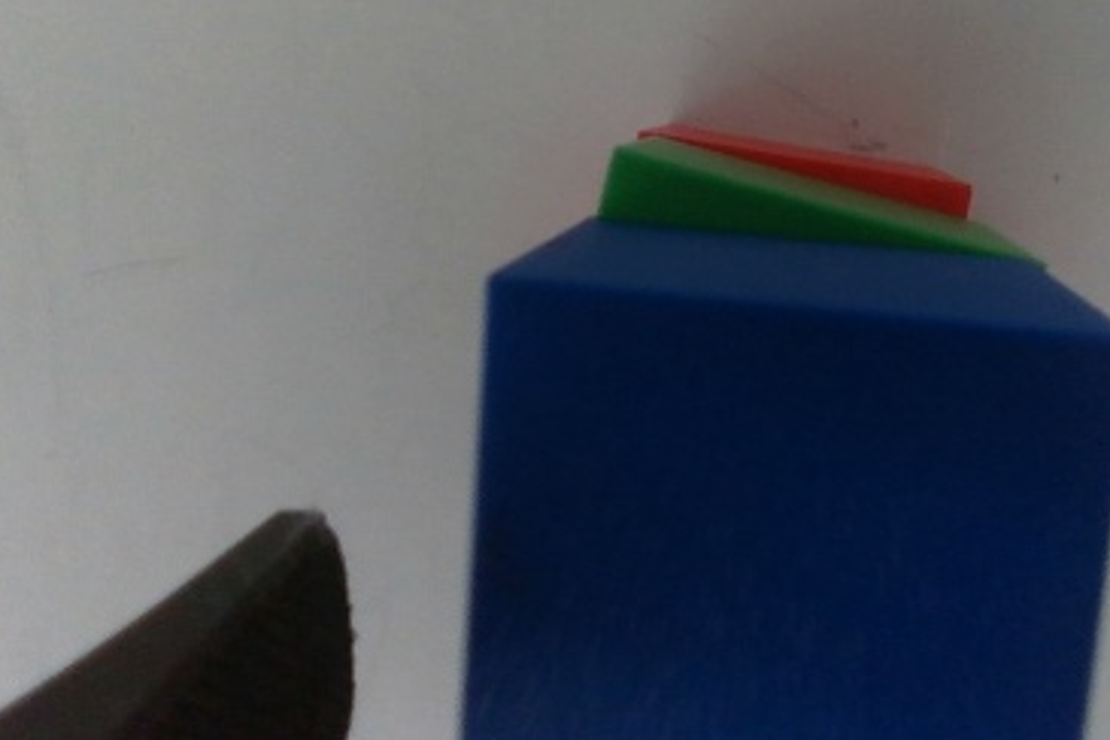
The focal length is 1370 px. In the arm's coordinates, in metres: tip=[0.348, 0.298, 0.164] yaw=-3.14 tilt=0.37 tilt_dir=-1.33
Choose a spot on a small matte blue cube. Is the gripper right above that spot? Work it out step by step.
Small matte blue cube: pixel (802, 423)
Going straight down, the gripper lands at: (757, 587)
Error right in the image ≈ 0.005 m
Error up in the image ≈ 0.016 m
Image right, in the arm's axes = (cos(yaw), sin(yaw)) = (cos(-3.14), sin(-3.14)) = (-1.000, -0.002)
Image up, in the arm's axes = (-sin(yaw), cos(yaw)) = (0.002, -1.000)
Move = error right · image right + error up · image up = 0.005 · (-1.000, -0.002) + 0.016 · (0.002, -1.000) = (-0.005, -0.016) m
New position = tip + move = (0.348, 0.298) + (-0.005, -0.016) = (0.343, 0.282) m
Distance to move = √((-0.005)² + (-0.016)²) = 0.017 m
Lined up (within 0.02 m)? 0.017 < 0.02, so yes
